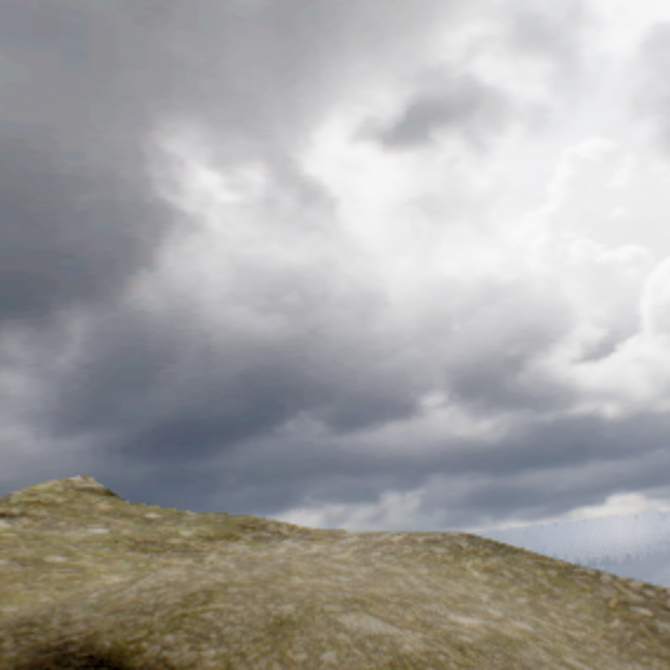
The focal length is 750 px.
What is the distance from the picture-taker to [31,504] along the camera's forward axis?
48266 mm

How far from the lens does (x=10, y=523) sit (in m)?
42.9

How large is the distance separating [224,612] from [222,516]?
2841cm

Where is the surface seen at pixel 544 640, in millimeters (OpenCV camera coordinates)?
(7017, 10221, 24408)

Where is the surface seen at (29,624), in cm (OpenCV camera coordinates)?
(-828, 813, 2191)

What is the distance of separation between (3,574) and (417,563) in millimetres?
16228

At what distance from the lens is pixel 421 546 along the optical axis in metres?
36.7

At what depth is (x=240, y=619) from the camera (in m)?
19.6

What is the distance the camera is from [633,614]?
30.4m

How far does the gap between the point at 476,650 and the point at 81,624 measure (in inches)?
414

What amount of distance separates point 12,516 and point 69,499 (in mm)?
5421

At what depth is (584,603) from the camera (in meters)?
31.1

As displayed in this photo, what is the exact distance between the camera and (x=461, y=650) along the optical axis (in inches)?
788

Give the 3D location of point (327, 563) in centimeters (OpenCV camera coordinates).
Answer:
(-8, 856, 2801)

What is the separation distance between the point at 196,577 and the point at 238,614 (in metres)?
3.38

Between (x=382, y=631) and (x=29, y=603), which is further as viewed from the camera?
(x=29, y=603)

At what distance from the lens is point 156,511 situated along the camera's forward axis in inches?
1953

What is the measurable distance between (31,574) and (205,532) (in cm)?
1554

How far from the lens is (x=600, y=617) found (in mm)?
30045
